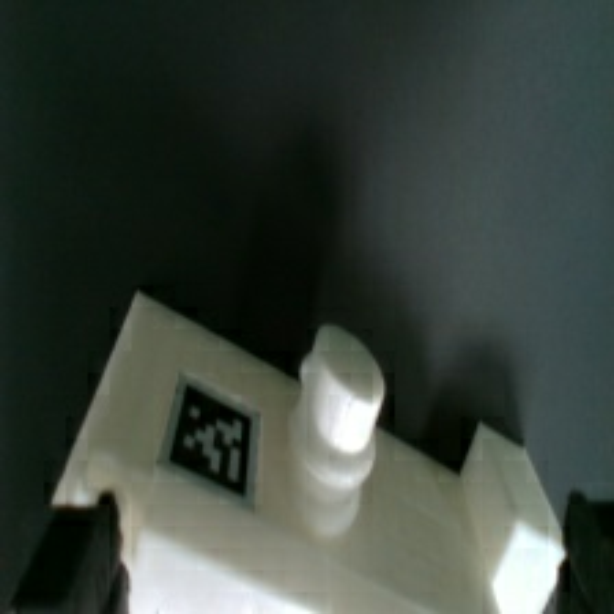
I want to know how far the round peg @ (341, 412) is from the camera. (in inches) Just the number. 4.3
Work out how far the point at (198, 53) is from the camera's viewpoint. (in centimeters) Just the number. 12.3
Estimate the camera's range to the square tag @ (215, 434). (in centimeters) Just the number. 11.8
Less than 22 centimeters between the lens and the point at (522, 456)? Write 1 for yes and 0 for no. 1
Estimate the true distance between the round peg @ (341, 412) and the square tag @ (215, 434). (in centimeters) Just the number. 3.5
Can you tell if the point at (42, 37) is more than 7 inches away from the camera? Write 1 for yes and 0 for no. 0
